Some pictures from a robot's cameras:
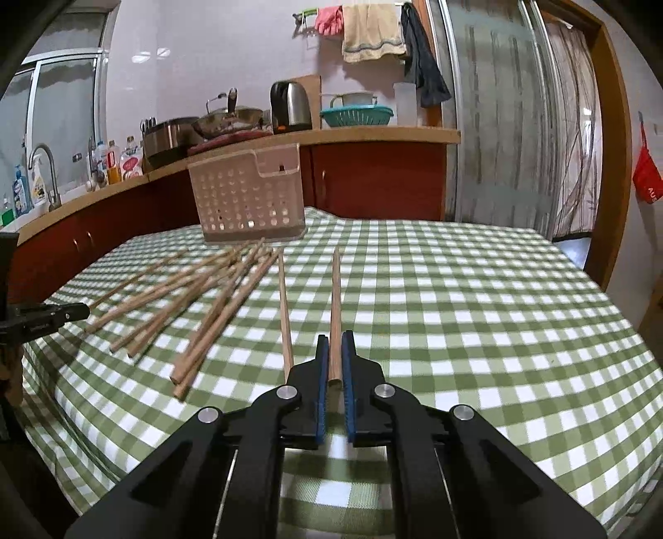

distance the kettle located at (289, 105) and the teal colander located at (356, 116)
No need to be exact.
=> approximately 10 inches
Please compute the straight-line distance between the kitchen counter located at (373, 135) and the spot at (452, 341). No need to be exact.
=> approximately 23 inches
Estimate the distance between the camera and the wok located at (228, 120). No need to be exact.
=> approximately 31 inches
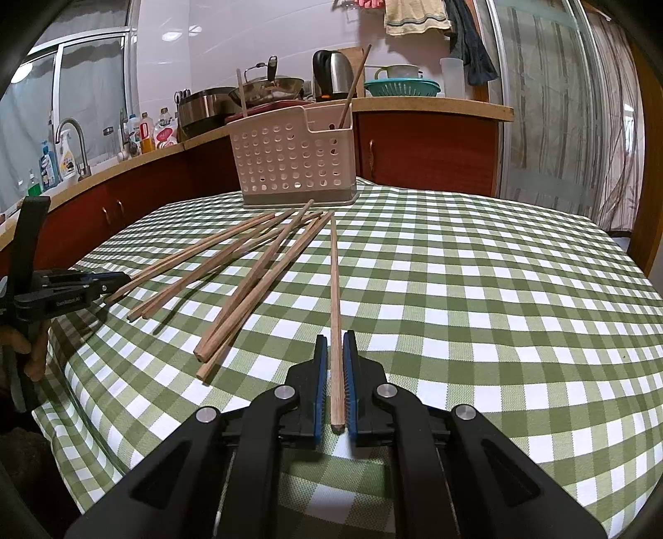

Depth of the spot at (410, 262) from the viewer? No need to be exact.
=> approximately 8 inches
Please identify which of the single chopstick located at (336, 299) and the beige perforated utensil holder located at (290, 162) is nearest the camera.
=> the single chopstick
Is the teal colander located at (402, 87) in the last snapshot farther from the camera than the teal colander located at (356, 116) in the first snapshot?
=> nope
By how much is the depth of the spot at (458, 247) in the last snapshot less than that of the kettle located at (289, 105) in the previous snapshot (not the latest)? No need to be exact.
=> 20 inches
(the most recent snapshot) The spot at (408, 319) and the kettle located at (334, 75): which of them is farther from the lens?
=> the kettle located at (334, 75)
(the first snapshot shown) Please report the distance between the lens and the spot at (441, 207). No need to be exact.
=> approximately 25 inches
